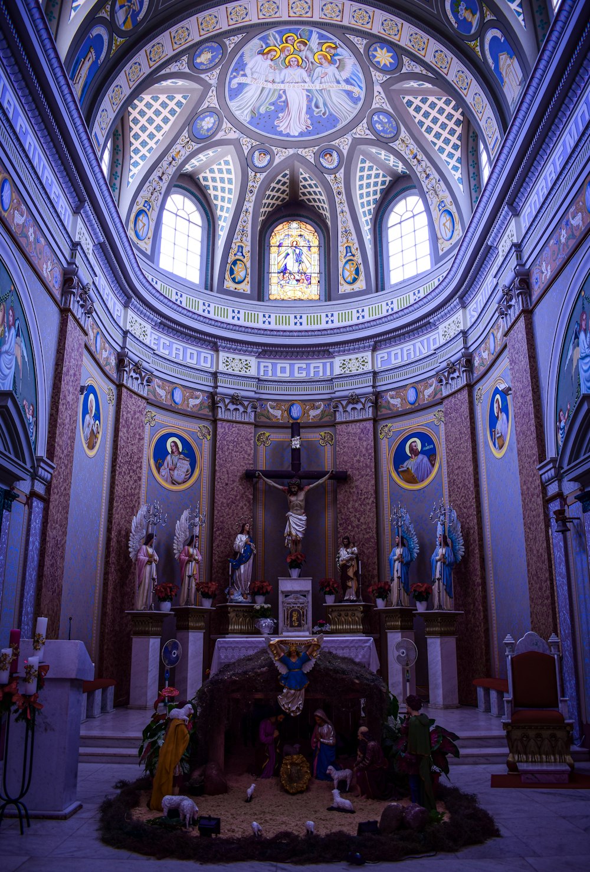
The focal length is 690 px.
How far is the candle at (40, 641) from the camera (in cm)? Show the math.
Endpoints: (45, 617), (40, 661)
Actual size ~ 39.0 cm
Size in pixels = sqrt((45 - 40)**2 + (661 - 617)**2) = 44 px
Distance = focal length * actual size / size in pixels = 690 * 39.0 / 44 = 611.6 cm
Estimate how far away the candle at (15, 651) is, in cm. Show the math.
Endpoints: (15, 628), (12, 674)
Actual size ~ 39.7 cm
Size in pixels = sqrt((15 - 12)**2 + (674 - 628)**2) = 46 px
Distance = focal length * actual size / size in pixels = 690 * 39.7 / 46 = 595.5 cm
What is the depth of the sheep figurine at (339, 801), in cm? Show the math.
Endpoints: (327, 808), (354, 808)
Actual size ~ 25.3 cm
Size in pixels = 354 - 327 = 27 px
Distance = focal length * actual size / size in pixels = 690 * 25.3 / 27 = 646.6 cm
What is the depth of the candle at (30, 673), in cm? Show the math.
Endpoints: (32, 656), (29, 695)
Actual size ~ 33.4 cm
Size in pixels = sqrt((32 - 29)**2 + (695 - 656)**2) = 39 px
Distance = focal length * actual size / size in pixels = 690 * 33.4 / 39 = 590.9 cm
